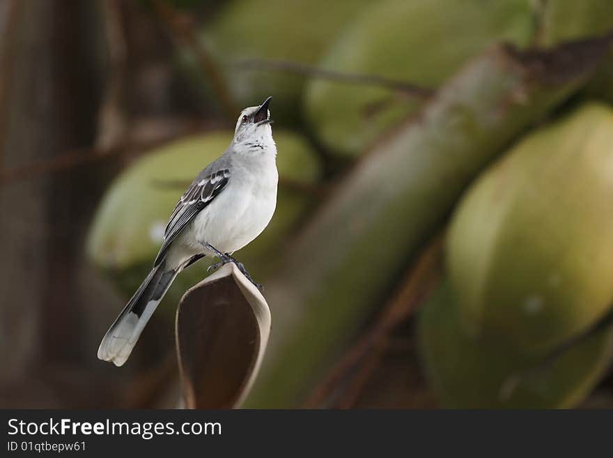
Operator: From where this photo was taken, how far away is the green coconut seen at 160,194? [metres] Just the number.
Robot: 1.4
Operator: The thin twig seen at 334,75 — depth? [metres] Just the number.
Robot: 1.3
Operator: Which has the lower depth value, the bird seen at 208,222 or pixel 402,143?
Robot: bird seen at 208,222
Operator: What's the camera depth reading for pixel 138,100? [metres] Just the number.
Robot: 1.8
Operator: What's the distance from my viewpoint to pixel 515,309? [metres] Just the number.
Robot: 1.3
